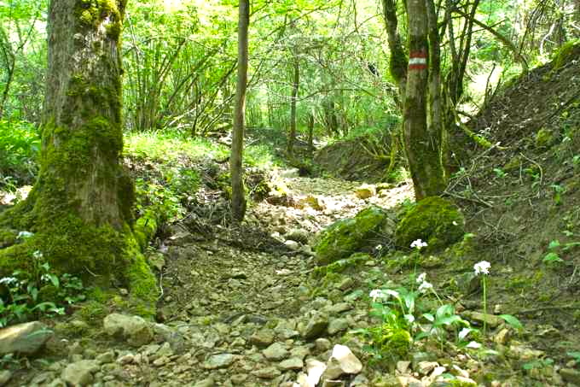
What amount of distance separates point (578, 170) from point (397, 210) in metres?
2.59

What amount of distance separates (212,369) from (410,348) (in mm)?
1171

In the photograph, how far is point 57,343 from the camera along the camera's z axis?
267 cm

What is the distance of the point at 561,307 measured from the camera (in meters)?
2.44

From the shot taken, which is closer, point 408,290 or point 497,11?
point 408,290

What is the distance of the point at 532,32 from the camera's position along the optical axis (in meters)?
7.31

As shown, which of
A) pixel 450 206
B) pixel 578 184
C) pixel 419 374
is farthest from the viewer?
pixel 450 206

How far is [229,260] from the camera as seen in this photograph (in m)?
5.05

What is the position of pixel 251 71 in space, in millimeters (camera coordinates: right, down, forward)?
(-1187, -3730, 12977)

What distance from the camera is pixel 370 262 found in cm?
404

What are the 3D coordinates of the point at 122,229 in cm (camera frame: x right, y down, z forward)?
(-147, 31, 371)

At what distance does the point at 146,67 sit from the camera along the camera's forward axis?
10609 mm

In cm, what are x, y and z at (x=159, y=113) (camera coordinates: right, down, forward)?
(-364, -223, 1180)

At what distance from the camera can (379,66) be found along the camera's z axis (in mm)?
10586

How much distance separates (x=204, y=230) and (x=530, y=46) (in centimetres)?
723

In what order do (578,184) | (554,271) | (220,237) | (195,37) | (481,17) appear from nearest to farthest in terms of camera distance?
1. (554,271)
2. (578,184)
3. (220,237)
4. (195,37)
5. (481,17)

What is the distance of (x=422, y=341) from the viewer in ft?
8.09

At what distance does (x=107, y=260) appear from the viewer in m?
3.42

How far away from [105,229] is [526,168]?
3.92 m

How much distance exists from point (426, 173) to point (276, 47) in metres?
5.00

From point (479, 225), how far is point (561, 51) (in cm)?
389

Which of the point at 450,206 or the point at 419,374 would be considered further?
the point at 450,206

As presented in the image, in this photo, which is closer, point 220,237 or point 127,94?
point 220,237
